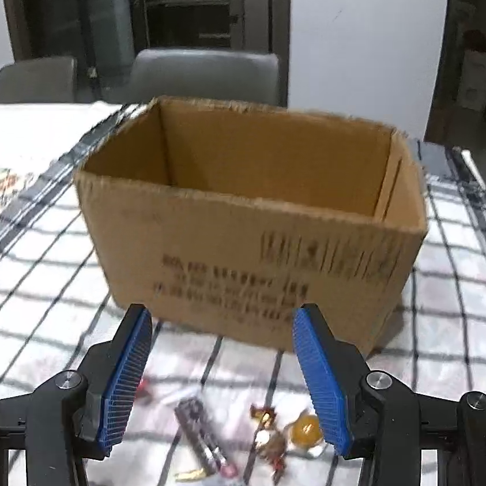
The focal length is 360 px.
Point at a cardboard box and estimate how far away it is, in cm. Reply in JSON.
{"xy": [225, 215], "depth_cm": 20.6}
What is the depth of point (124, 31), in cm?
155.2
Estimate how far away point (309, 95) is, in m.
1.366
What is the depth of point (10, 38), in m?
1.608
